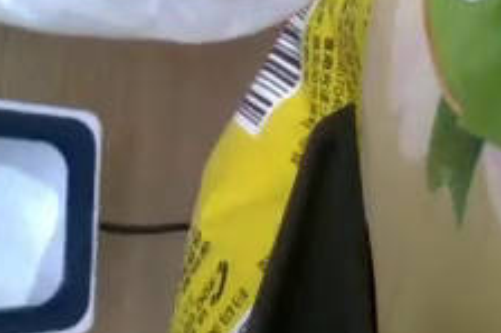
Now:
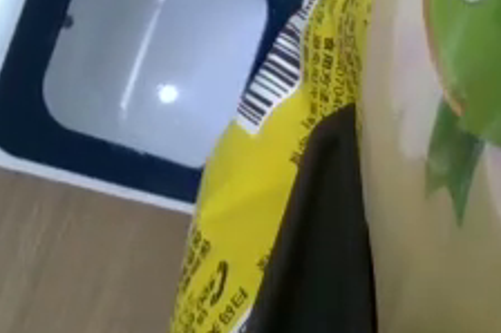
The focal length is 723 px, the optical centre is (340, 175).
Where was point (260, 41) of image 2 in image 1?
[67, 187]
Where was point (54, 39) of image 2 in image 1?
out of view
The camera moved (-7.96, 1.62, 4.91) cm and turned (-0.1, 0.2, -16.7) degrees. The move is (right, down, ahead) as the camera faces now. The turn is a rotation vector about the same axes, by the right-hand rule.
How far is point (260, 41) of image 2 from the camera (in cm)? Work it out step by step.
Match in image 1: (67, 187)
Lens distortion: small
Corrected for the turn = (67, 187) rotated by (0.1, -0.2, 16.7) degrees = (72, 106)
Shift in x = 72 - 260 = -188 px
Pixels from centre = 72 - 340 = -268 px
Depth = (focal length · move right - pixels from centre · move ahead) / shift = (723 · (-7.96) - (-268) · 4.91) / (-188) = (-5755.08 - (-1315.88)) / (-188) = -4439.2 / (-188) = 23.6 cm
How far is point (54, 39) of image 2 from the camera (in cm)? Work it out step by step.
Match in image 1: out of view, so can't triangulate
Depth by eye ≈ 18.1 cm
